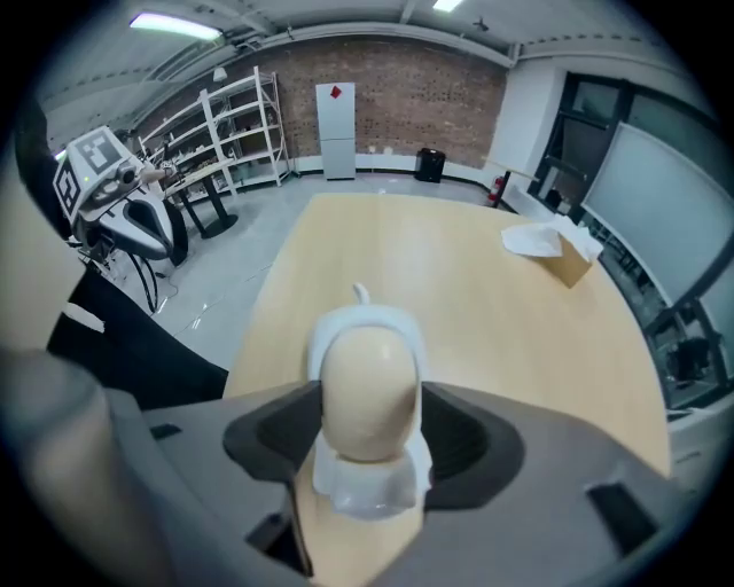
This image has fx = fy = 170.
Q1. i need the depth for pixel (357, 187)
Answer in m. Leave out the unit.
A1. 2.29

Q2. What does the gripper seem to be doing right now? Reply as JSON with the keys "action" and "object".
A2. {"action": "gripping or picking up", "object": "smooth, rounded cream-colored object"}

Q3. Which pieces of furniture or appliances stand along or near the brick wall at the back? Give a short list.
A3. White shelving, a white refrigerator, a black bin

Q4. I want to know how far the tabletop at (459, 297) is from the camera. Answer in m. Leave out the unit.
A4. 0.22

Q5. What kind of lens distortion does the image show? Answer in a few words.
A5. Strong fisheye distortion with dark corners

